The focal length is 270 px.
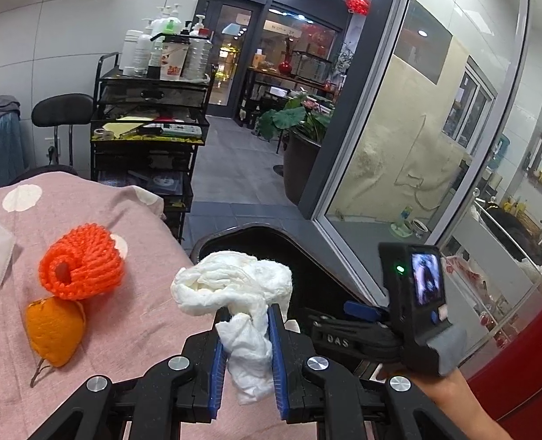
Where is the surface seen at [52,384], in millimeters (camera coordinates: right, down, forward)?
(-194, 143, 148)

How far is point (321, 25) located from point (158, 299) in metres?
5.09

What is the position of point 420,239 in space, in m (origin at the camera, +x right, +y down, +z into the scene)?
(1.343, 0.145, 2.146)

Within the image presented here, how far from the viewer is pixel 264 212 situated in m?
1.85

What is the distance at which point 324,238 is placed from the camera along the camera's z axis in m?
1.76

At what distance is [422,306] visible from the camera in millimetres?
189

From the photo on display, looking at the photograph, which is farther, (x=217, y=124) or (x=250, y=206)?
(x=217, y=124)

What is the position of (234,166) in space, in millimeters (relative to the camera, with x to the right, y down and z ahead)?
(-357, -546, 2678)

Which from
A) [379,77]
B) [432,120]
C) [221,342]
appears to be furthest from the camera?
[432,120]

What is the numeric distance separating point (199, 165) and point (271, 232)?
7.063ft

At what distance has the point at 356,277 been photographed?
4.905ft

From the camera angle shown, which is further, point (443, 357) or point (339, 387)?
point (443, 357)

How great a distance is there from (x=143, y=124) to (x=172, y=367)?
702 mm

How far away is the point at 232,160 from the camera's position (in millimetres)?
2780

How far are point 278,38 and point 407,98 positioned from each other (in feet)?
10.47

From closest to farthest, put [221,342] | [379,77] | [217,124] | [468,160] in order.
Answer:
1. [221,342]
2. [379,77]
3. [468,160]
4. [217,124]

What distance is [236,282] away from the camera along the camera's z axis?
0.11m

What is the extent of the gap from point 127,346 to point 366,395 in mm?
205

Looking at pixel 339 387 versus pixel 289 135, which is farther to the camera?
pixel 289 135

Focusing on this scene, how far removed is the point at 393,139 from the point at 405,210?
76.8 centimetres

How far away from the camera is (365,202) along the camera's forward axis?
77.13 inches

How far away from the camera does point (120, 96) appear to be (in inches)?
25.26

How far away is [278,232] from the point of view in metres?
0.49
